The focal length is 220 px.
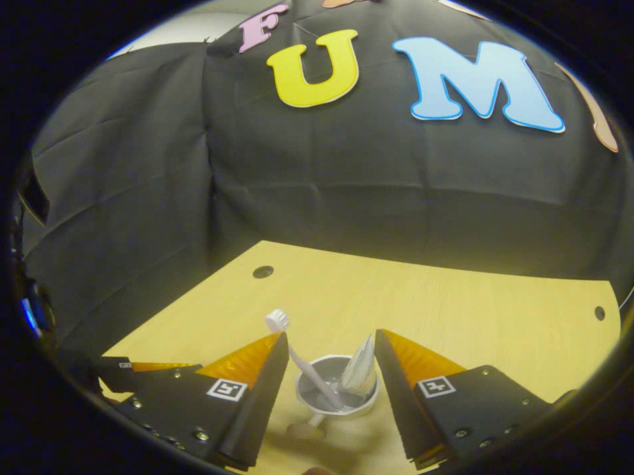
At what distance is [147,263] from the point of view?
0.69 metres

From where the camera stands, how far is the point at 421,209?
1.514 ft

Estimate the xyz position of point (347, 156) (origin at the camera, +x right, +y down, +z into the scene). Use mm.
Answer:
(78, -240, 523)

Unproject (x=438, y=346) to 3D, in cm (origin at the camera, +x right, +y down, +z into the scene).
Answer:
(18.0, 18.6, 24.5)

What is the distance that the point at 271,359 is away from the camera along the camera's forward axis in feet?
0.34

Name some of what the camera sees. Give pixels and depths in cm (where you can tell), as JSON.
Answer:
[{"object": "white round cup", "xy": [337, 397]}, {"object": "white toothpaste tube", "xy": [361, 376]}, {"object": "pale pink toothbrush", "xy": [314, 378], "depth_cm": 15.2}]

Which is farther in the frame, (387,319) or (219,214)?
(219,214)

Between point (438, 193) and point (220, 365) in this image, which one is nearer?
point (220, 365)

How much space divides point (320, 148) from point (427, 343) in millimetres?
575

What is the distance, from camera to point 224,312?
0.39m

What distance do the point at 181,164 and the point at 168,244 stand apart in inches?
14.54

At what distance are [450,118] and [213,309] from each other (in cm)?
69.9

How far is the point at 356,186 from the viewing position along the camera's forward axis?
54.3 centimetres

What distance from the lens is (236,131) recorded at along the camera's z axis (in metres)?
0.67

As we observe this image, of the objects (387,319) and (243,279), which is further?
(243,279)

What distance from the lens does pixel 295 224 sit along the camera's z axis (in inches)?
27.93

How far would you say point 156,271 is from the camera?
716mm

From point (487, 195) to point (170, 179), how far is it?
40.07 inches
